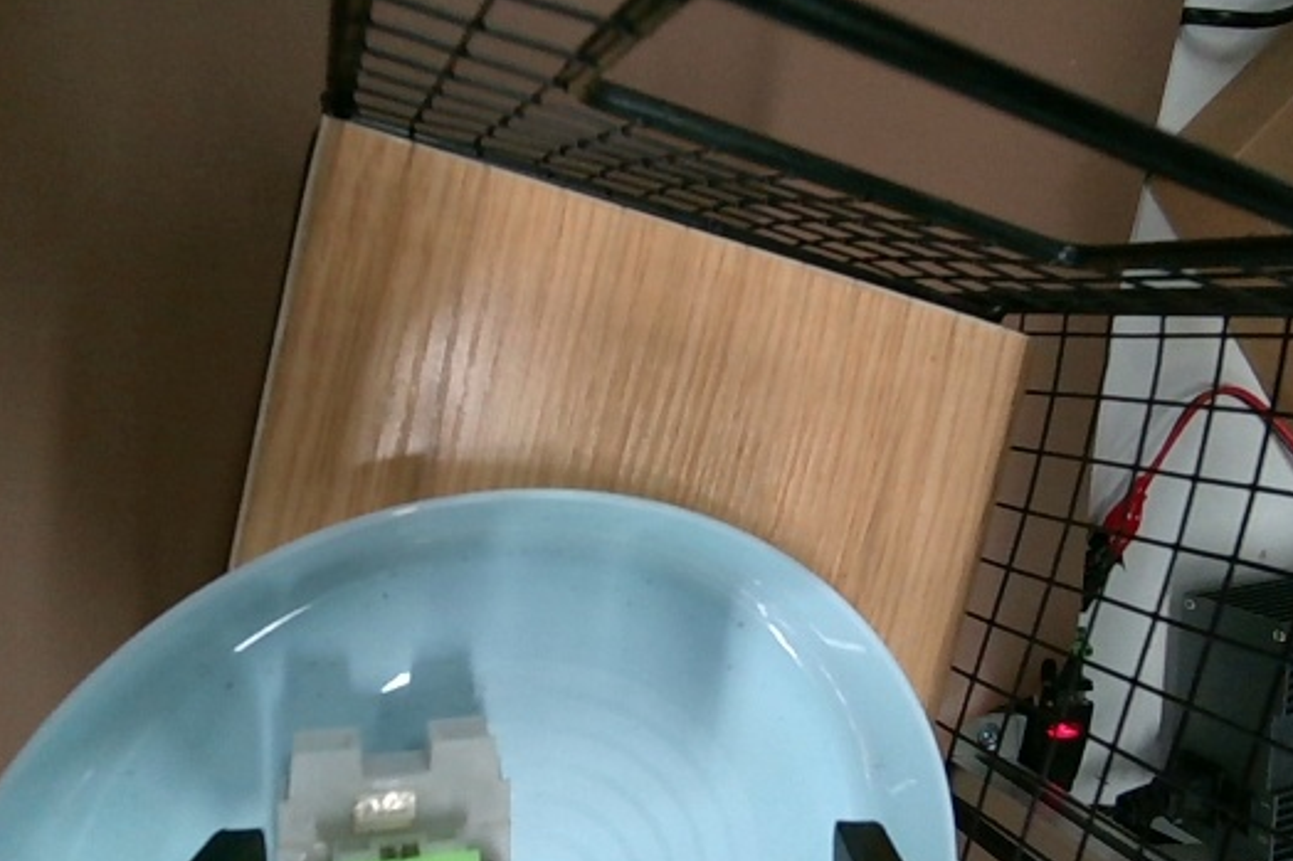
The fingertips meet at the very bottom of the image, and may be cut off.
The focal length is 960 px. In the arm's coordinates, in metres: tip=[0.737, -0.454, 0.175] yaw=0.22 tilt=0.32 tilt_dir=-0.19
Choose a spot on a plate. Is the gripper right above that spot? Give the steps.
Plate: pixel (689, 701)
Where the gripper would land: (528, 777)
Gap right in the picture ≈ 0.033 m
Gap up in the picture ≈ 0.011 m
Picture right, in the arm's axes = (cos(yaw), sin(yaw)) = (cos(0.22), sin(0.22)) = (0.976, 0.218)
Picture up, in the arm's axes = (-sin(yaw), cos(yaw)) = (-0.218, 0.976)
Move = gap right * picture right + gap up * picture up = 0.033 * (0.976, 0.218) + 0.011 * (-0.218, 0.976) = (0.030, 0.018) m
Goal = tip + move = (0.737, -0.454) + (0.030, 0.018) = (0.767, -0.436) m
Length of the move = sqrt(0.030^2 + 0.018^2) = 0.035 m
Lined up (within 0.02 m)? 0.035 >= 0.02, so no
